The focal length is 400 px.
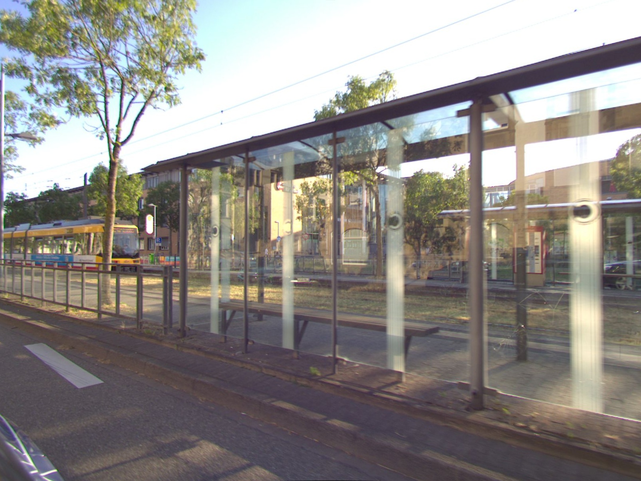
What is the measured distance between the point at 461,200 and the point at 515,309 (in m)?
16.0

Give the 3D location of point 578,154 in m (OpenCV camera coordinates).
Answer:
(1.70, -0.55, 2.58)

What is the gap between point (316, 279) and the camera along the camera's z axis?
1656 centimetres

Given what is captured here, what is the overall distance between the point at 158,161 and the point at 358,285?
1011cm

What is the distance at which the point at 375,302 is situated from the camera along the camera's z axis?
11.4 metres

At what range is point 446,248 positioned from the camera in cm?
4082

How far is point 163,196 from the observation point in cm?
4822

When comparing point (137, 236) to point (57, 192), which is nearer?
point (137, 236)

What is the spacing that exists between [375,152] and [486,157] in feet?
7.98

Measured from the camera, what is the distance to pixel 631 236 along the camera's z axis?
11.9 m

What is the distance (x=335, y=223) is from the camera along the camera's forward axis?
381 cm

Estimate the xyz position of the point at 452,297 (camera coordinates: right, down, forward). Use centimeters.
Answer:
(408, 171, 1222)

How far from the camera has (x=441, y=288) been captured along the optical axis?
12.7 meters

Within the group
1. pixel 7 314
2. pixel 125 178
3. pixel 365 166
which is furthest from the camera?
pixel 125 178

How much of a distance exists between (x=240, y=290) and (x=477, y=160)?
43.2 ft

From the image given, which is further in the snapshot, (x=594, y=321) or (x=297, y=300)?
(x=297, y=300)

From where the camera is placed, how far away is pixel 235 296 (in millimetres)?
13124

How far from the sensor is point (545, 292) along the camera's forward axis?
10.8m

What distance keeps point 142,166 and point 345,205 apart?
3566 mm

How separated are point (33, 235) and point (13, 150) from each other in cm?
1464

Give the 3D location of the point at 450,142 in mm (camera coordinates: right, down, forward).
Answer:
(1524, -1114, 4634)

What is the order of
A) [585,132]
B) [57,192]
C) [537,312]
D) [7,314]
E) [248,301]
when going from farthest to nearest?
[57,192] → [248,301] → [537,312] → [7,314] → [585,132]

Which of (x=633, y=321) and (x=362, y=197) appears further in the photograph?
(x=362, y=197)
